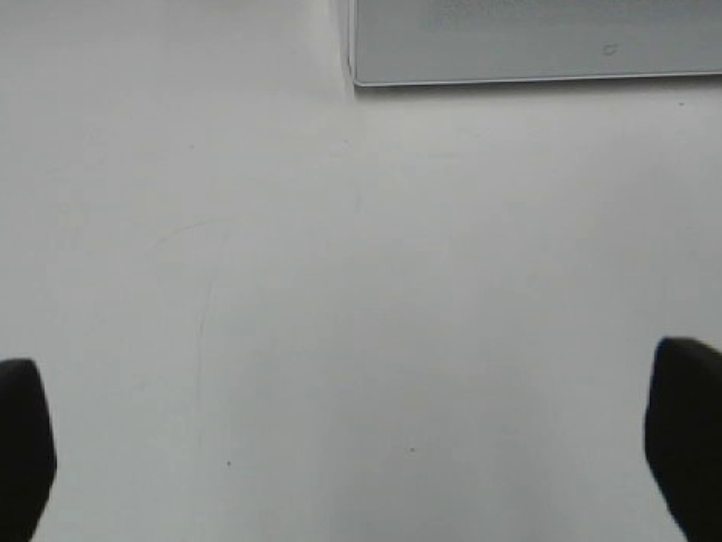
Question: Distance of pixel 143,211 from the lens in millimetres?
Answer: It's 487 mm away.

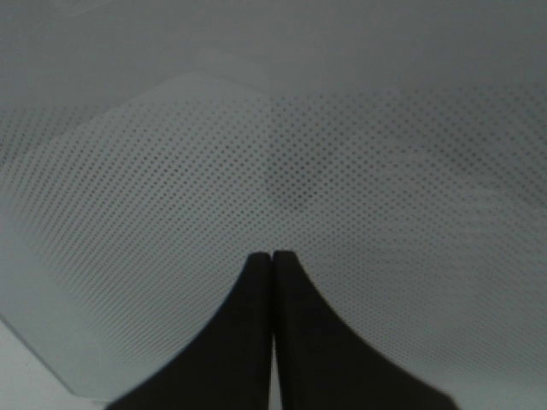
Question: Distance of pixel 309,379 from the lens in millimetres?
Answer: It's 63 mm away.

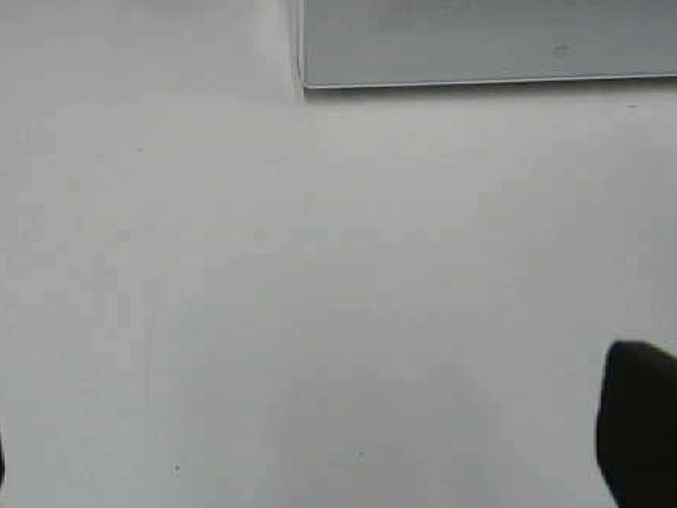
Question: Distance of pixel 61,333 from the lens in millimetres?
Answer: It's 421 mm away.

